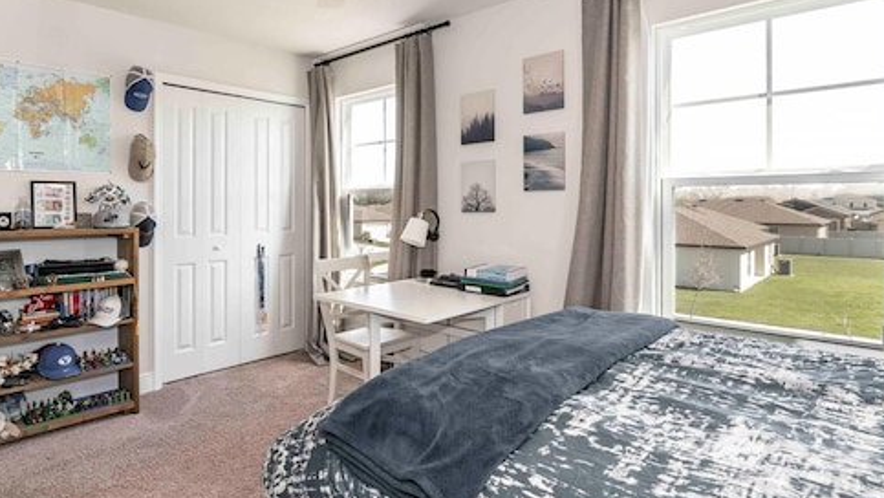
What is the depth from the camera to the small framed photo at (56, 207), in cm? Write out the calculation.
Edge pixels: (53, 180), (53, 228)
Physical size across the view ≈ 28.1 cm
Size in pixels = 228 − 180 = 48 px
Focal length ≈ 500 px
Depth = focal length × physical size ÷ size in pixels = 500 × 28.1 ÷ 48 = 292.7 cm
